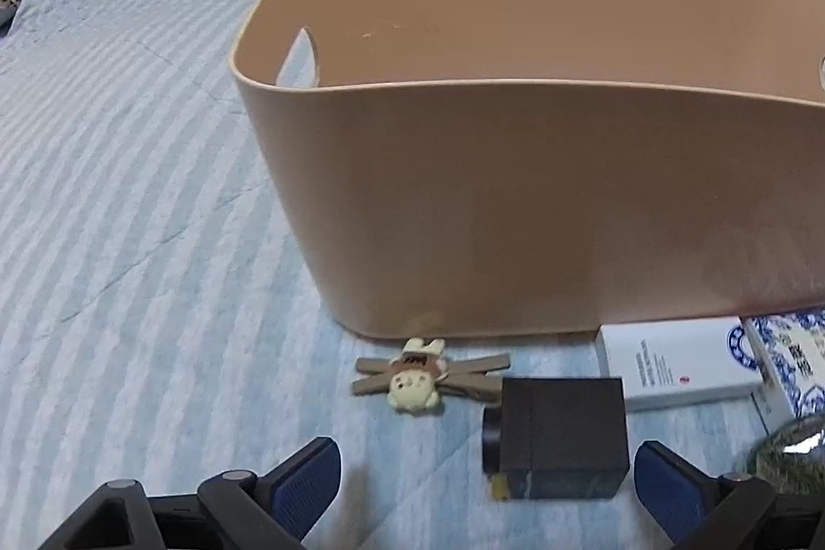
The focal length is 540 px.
How about the black cube, does it exceed 3cm across? Return JSON.
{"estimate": true}
Is the bed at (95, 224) or the small bunny clip the nearer one? Return JSON.
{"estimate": "small bunny clip"}
distance from camera to the bin (cm)? Return JSON.
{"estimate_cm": 14.2}
What distance separates the bed from the black cube at (561, 439) (cm)? Return JSON.
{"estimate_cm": 26.6}
